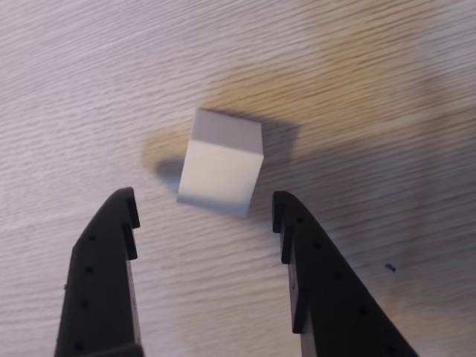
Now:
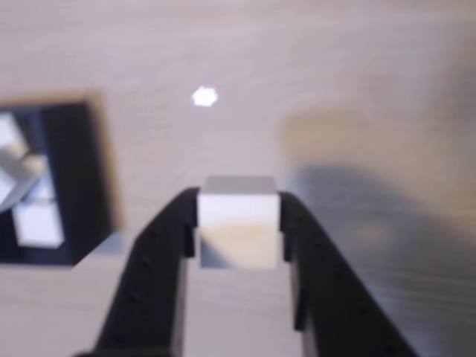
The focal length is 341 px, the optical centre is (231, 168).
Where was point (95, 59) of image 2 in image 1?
out of view
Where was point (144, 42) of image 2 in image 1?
out of view
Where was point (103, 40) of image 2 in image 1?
out of view
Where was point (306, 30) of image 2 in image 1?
out of view
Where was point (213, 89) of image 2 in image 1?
out of view
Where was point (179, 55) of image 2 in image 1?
out of view
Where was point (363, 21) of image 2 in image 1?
out of view
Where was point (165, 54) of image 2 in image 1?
out of view
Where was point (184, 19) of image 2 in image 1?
out of view
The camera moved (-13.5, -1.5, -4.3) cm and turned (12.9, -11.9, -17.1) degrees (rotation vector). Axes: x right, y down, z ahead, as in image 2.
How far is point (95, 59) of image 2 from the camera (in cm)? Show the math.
In image 1: out of view, so can't triangulate
Estimated depth ≈ 19.9 cm
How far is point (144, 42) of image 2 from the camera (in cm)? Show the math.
In image 1: out of view, so can't triangulate
Estimated depth ≈ 19.4 cm
